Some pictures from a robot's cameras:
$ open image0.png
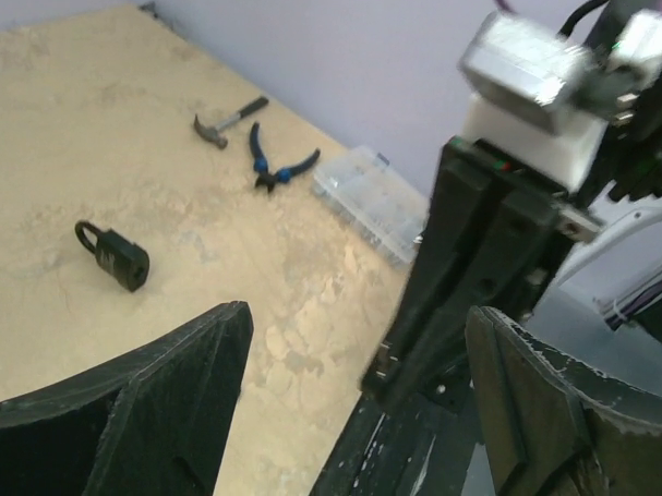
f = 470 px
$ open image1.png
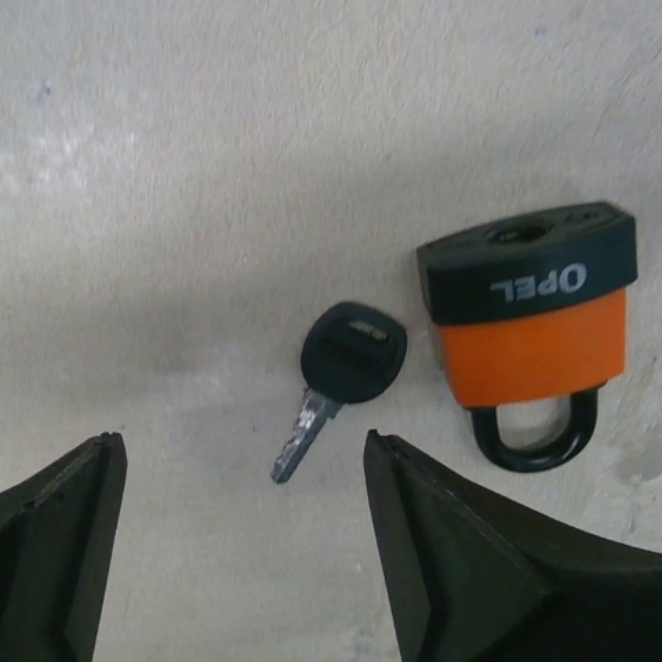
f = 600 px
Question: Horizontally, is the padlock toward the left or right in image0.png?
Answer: left

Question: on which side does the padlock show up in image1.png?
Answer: right

